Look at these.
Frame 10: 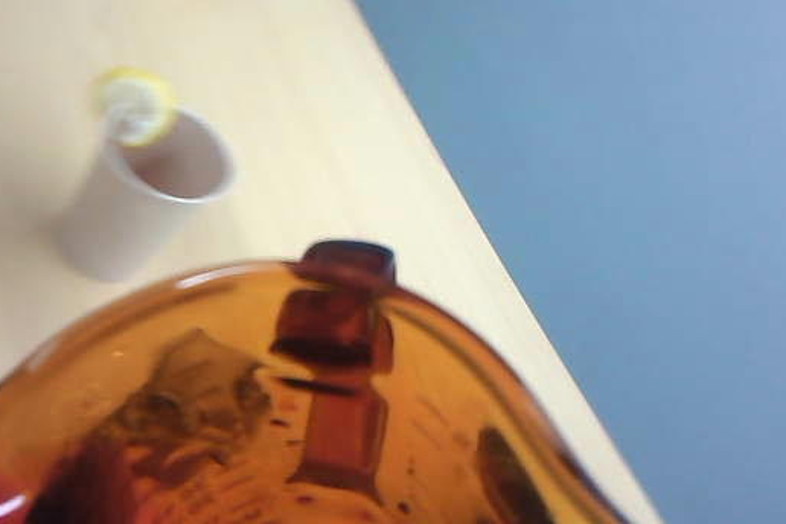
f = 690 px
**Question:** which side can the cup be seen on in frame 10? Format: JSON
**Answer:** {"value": "left"}

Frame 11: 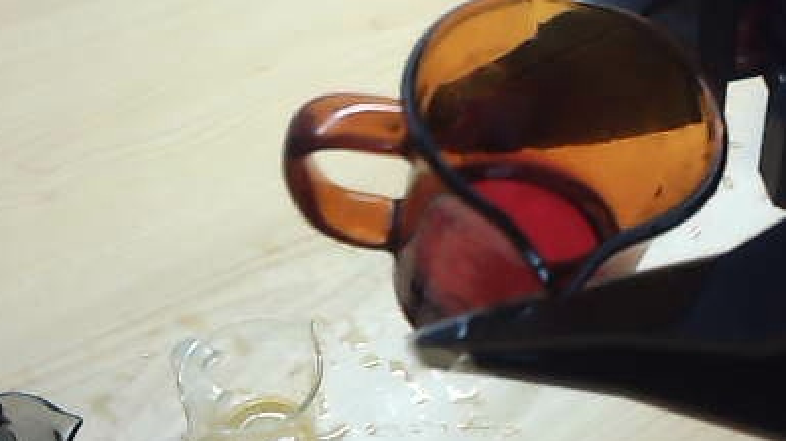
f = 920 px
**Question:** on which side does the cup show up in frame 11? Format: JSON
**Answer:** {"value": "right"}

